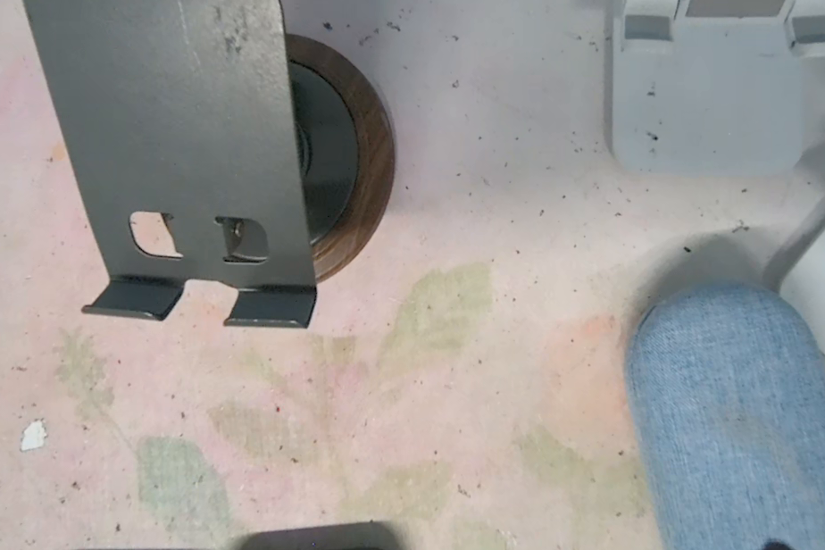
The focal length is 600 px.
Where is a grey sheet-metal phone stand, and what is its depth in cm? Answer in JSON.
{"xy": [155, 19], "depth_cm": 15.0}
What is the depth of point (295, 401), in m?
0.23
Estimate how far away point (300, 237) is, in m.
0.18
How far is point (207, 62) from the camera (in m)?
0.15
